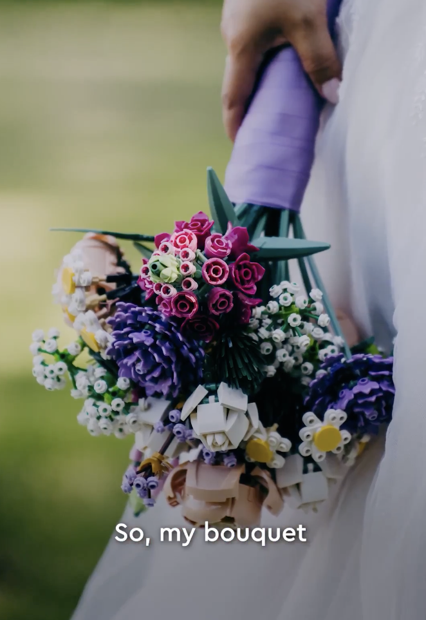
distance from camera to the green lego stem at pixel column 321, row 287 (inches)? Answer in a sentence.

The estimated depth of the green lego stem at pixel column 321, row 287 from the camera is 23.1 inches.

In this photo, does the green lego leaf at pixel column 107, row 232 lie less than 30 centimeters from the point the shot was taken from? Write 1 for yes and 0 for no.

0

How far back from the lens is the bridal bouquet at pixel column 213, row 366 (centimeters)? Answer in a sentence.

Measured from the camera, the bridal bouquet at pixel column 213, row 366 is 52.7 centimeters away.

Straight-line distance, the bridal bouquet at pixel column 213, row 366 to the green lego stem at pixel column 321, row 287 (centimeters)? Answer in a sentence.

The bridal bouquet at pixel column 213, row 366 and the green lego stem at pixel column 321, row 287 sit about 10.5 centimeters from each other.

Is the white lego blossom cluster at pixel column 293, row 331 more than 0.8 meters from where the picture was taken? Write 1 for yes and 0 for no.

0

